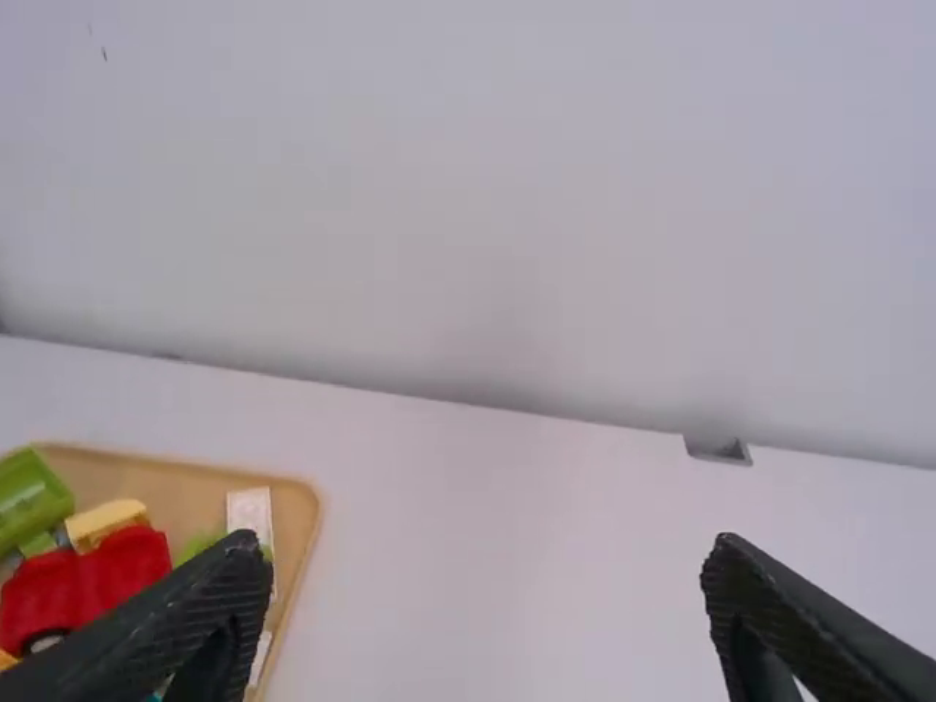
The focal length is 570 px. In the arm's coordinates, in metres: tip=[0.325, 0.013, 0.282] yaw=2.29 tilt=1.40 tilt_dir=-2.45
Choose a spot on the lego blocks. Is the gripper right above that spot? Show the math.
Lego blocks: at (89, 582)
Where the gripper would land: below the picture
Error right in the picture ≈ -0.223 m
Error up in the picture ≈ 0.154 m
Picture right, in the arm's axes = (cos(yaw), sin(yaw)) = (cos(2.29), sin(2.29)) = (-0.659, 0.752)
Picture up, in the arm's axes = (-sin(yaw), cos(yaw)) = (-0.752, -0.659)
Move = error right * picture right + error up * picture up = -0.223 * (-0.659, 0.752) + 0.154 * (-0.752, -0.659) = (0.031, -0.269) m
Goal = tip + move = (0.325, 0.013) + (0.031, -0.269) = (0.356, -0.256) m
Distance to move = sqrt(0.031^2 + (-0.269)^2) = 0.271 m
Lined up (within 0.02 m)? 0.271 >= 0.02, so no
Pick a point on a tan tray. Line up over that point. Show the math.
Tan tray: at (302, 505)
Where the gripper would land: below the picture
Error right in the picture ≈ -0.111 m
Error up in the picture ≈ 0.246 m
Picture right, in the arm's axes = (cos(yaw), sin(yaw)) = (cos(2.29), sin(2.29)) = (-0.659, 0.752)
Picture up, in the arm's axes = (-sin(yaw), cos(yaw)) = (-0.752, -0.659)
Move = error right * picture right + error up * picture up = -0.111 * (-0.659, 0.752) + 0.246 * (-0.752, -0.659) = (-0.112, -0.246) m
Goal = tip + move = (0.325, 0.013) + (-0.112, -0.246) = (0.213, -0.233) m
Distance to move = sqrt((-0.112)^2 + (-0.246)^2) = 0.270 m
Lined up before the move (within 0.02 m)? 0.270 >= 0.02, so no
